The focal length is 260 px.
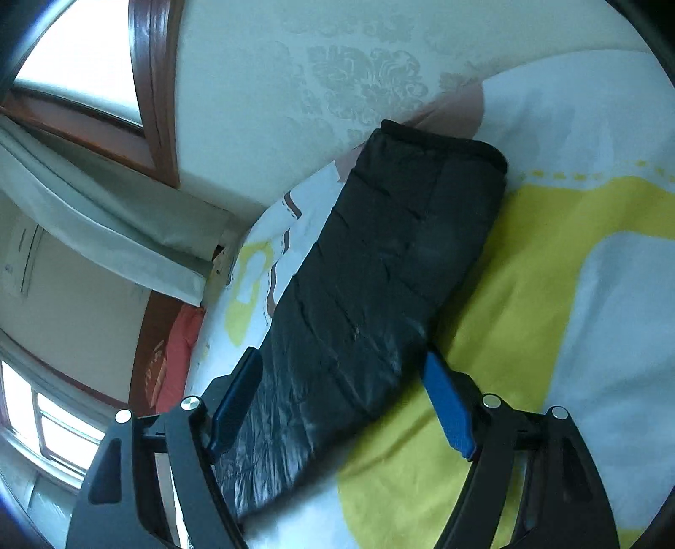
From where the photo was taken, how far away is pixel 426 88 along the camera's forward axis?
16.2 cm

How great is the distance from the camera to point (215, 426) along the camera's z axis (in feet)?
0.217

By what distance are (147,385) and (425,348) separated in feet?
6.685

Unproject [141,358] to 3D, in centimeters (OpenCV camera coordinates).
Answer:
(-139.7, 52.6, 139.3)

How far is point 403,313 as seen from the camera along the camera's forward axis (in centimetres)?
12.1

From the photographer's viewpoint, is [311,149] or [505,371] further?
[311,149]

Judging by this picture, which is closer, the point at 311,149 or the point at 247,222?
the point at 311,149

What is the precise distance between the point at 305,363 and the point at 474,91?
0.229 m

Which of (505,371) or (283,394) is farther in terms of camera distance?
(283,394)

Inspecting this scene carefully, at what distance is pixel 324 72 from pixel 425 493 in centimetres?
30.4

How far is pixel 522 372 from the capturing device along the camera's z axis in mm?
73

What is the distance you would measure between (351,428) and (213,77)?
358 millimetres

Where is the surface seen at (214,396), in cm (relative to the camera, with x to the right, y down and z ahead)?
(-4.4, 3.9, 7.7)

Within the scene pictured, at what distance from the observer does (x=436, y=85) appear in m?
0.155

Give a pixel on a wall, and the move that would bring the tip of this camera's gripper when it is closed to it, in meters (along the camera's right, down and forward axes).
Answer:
[295, 85], offset (-0.045, -0.234, 0.073)

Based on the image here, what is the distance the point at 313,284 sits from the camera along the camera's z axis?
20.2 cm

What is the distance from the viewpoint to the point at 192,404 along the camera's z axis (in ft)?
0.225

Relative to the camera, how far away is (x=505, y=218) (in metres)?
0.100

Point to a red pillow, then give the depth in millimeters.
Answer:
(179, 350), 1150 millimeters
